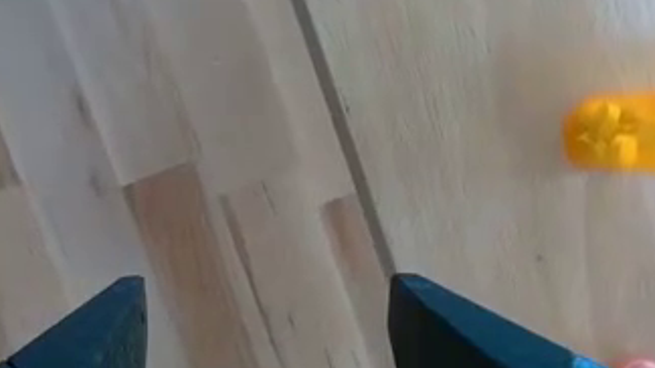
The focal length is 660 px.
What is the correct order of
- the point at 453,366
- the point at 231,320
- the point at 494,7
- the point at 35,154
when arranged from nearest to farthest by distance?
the point at 453,366, the point at 494,7, the point at 35,154, the point at 231,320

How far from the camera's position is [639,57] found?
209mm

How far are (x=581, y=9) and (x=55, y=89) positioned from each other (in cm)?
22.2

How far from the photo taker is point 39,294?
0.301m

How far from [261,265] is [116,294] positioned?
0.801 ft

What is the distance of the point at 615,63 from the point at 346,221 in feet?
0.542

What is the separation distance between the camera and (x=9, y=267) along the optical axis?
29.6cm

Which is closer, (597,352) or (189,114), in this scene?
(597,352)

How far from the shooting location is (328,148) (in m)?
0.338

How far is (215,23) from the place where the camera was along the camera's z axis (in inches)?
12.45

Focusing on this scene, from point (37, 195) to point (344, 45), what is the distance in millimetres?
186

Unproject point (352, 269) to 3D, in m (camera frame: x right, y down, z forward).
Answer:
(0.012, 0.045, 0.347)

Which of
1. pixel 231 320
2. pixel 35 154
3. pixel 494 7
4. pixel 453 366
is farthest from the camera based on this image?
pixel 231 320

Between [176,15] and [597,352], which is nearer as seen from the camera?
[597,352]

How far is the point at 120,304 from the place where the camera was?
88 millimetres

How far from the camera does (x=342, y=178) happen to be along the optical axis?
1.121 feet

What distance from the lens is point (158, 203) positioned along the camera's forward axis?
1.034ft

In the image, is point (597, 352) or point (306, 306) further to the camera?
point (306, 306)

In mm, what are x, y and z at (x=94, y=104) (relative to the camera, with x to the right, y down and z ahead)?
(-112, -39, 302)

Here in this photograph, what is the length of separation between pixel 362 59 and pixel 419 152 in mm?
31

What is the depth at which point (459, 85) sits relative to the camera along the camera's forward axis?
0.197 meters

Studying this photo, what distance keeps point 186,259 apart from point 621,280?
0.625 feet

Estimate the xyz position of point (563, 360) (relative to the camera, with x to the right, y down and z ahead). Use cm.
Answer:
(2.6, 2.0, 8.0)
